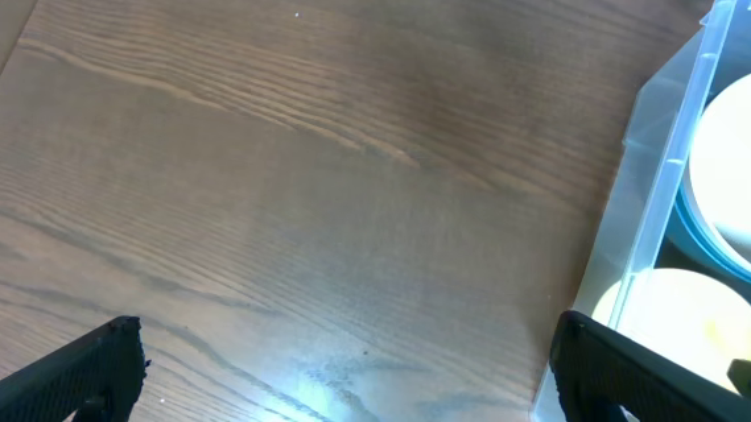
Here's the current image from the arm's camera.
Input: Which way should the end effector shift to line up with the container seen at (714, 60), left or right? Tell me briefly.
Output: My answer: right.
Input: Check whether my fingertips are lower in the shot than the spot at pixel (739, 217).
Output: Yes.
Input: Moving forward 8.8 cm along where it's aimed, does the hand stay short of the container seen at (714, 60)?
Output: Yes
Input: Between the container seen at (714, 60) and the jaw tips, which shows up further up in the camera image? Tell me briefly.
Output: In the camera image, the container seen at (714, 60) appears further up.
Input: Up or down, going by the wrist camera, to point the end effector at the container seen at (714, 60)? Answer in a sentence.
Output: The gripper should go up.
